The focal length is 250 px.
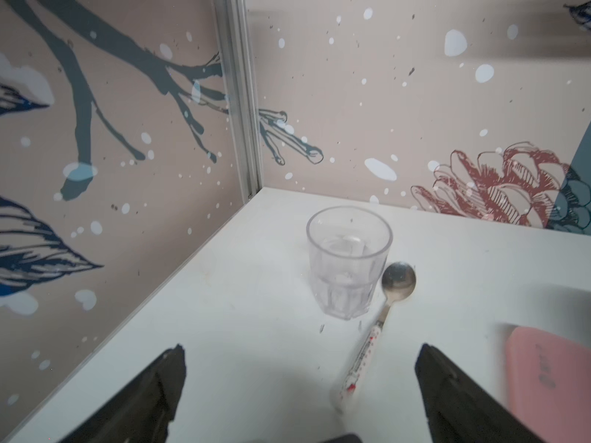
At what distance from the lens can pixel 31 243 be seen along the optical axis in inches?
9.40

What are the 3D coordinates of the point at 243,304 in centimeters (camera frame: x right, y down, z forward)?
(-5.9, 8.9, 29.1)

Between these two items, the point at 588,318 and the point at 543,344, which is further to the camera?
the point at 588,318

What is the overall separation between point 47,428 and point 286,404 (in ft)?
0.617

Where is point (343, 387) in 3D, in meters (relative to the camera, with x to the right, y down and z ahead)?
(0.040, 0.128, 0.206)

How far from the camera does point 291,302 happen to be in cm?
28.9

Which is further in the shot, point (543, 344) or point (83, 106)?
point (83, 106)

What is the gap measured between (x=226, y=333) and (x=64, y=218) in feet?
0.652

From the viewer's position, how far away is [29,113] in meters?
0.224

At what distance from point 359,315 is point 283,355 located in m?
0.090

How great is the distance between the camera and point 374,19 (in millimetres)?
375

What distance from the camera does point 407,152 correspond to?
1.459 feet

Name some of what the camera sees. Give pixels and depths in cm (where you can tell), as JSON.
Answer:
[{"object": "metal spoon", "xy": [396, 285], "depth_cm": 28.2}, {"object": "clear glass", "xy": [348, 261]}]

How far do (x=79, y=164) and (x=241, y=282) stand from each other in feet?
0.686

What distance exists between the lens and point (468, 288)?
29.5 centimetres

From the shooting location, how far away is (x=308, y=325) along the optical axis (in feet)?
0.869

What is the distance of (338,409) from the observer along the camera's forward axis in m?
0.203

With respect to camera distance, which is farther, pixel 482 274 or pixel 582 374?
pixel 482 274
